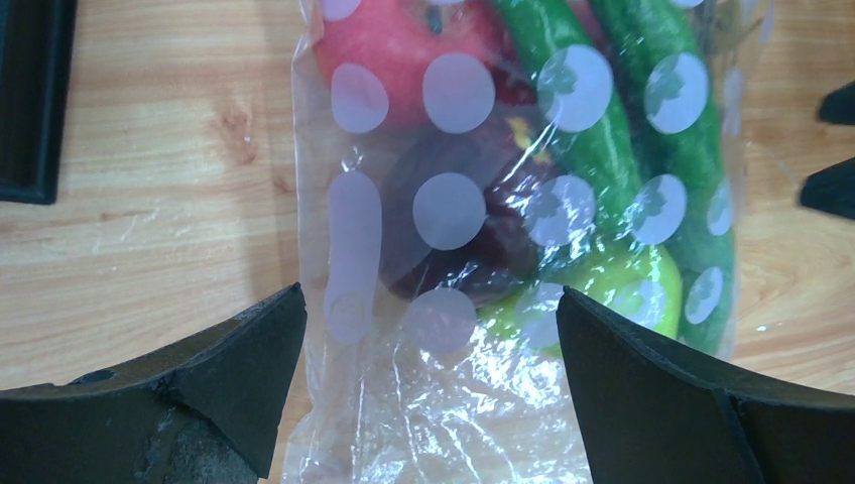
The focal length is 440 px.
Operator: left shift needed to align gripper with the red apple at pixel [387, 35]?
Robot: Yes.
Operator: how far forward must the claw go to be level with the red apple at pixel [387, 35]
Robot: 65 mm.
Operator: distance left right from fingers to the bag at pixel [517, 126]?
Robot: Right 28 mm.
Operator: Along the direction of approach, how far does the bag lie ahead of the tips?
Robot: 39 mm.
